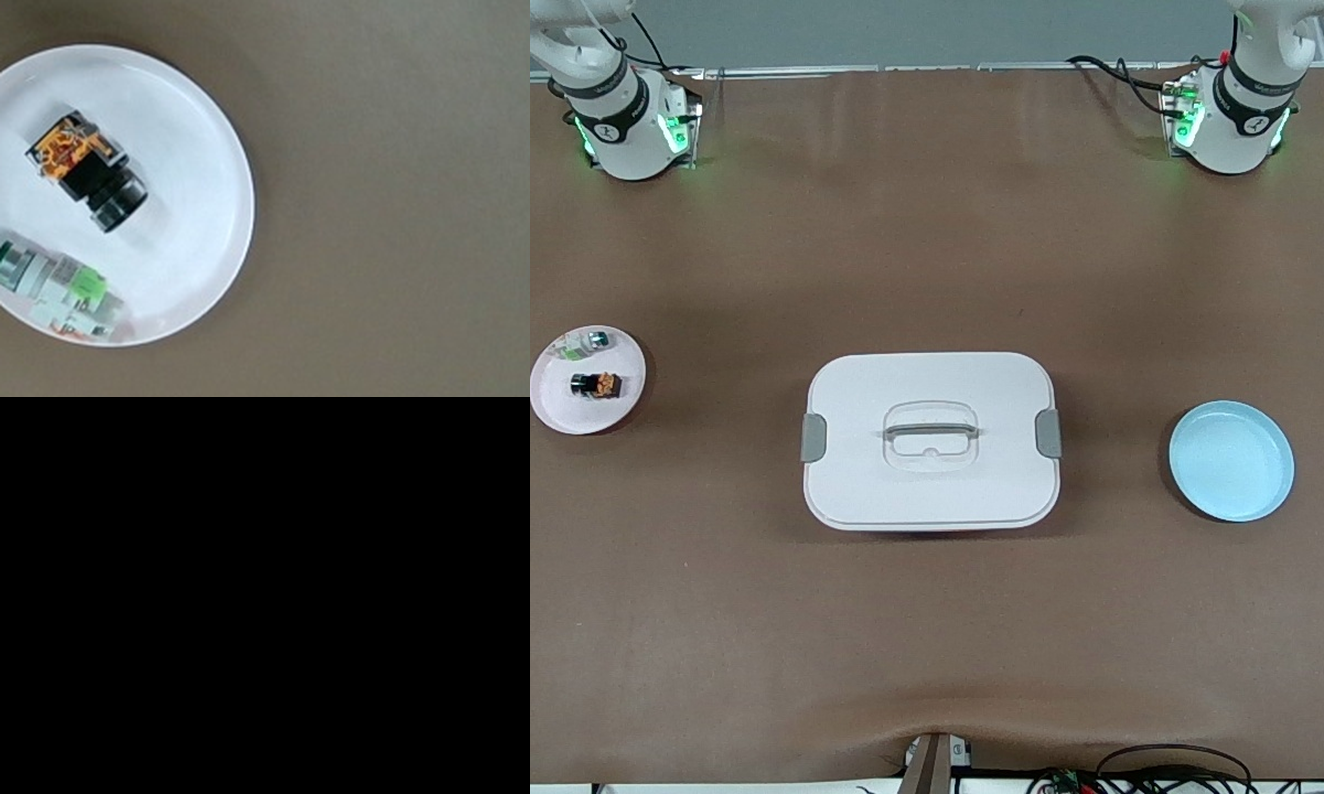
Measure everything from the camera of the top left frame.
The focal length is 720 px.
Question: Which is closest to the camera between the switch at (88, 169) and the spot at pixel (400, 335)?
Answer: switch at (88, 169)

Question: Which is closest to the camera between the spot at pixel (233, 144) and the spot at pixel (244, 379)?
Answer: spot at pixel (233, 144)

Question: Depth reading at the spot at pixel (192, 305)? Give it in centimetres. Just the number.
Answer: 43.4

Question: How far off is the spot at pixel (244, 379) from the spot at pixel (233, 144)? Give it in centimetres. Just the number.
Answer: 15.6

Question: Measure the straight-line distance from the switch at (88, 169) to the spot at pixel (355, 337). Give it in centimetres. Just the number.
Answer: 19.1

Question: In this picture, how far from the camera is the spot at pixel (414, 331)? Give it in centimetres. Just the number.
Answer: 45.0

